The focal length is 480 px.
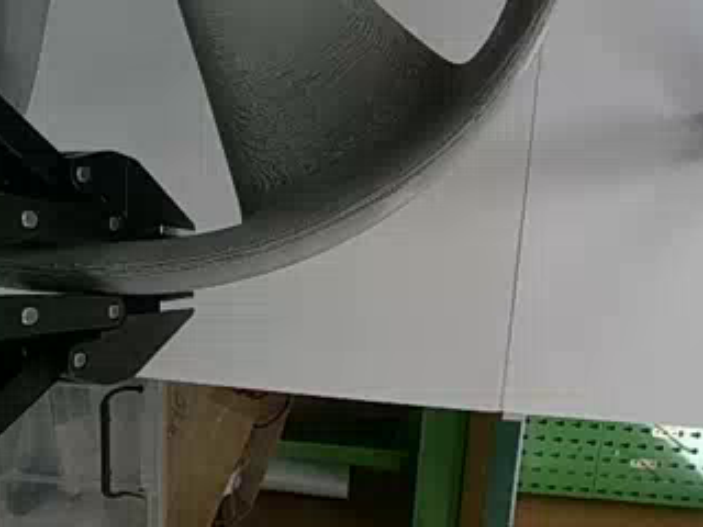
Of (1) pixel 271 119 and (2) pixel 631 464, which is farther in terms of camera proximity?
(2) pixel 631 464

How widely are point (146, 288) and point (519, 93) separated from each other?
411 mm

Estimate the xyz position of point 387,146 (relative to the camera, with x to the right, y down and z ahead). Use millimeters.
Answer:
(11, -36, 146)

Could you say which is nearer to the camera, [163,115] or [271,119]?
[271,119]

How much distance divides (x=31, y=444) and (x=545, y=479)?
124.5 centimetres

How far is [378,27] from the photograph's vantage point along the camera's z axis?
6.19 inches

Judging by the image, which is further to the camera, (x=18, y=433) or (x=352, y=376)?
(x=18, y=433)

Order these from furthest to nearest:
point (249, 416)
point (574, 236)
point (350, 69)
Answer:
point (249, 416) > point (574, 236) > point (350, 69)

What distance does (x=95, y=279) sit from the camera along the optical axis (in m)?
0.12

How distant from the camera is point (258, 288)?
47.3cm

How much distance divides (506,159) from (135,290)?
39.0cm

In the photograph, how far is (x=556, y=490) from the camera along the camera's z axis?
131.7 centimetres

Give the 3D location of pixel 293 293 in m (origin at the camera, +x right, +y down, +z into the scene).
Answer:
(-0.056, 0.029, 0.470)

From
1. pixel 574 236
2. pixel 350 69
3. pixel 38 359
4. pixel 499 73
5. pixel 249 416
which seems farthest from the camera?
pixel 249 416

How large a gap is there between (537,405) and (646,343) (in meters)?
0.12

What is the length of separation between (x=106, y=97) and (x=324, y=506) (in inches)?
48.66

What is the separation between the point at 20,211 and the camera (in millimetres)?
100

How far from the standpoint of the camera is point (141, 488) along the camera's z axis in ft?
2.70

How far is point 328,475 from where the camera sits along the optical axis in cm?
129.5

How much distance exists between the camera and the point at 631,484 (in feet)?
4.24

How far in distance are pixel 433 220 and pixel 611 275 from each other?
0.590ft

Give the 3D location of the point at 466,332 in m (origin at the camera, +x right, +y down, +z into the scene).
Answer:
(0.113, 0.068, 0.457)

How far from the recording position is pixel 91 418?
0.82 meters
